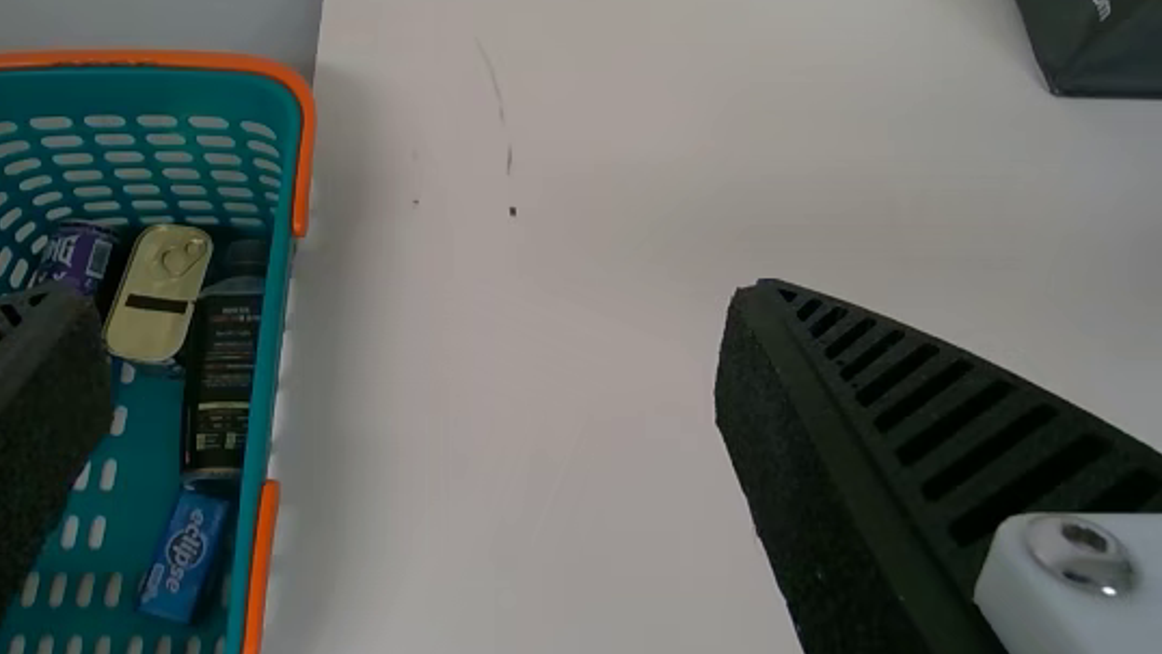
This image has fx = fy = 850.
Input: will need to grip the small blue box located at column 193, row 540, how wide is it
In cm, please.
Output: 3.8 cm
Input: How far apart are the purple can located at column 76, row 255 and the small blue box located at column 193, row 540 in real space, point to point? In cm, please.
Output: 21.0 cm
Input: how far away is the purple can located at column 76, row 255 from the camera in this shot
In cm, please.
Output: 58.2 cm
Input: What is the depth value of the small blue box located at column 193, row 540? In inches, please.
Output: 20.8 in
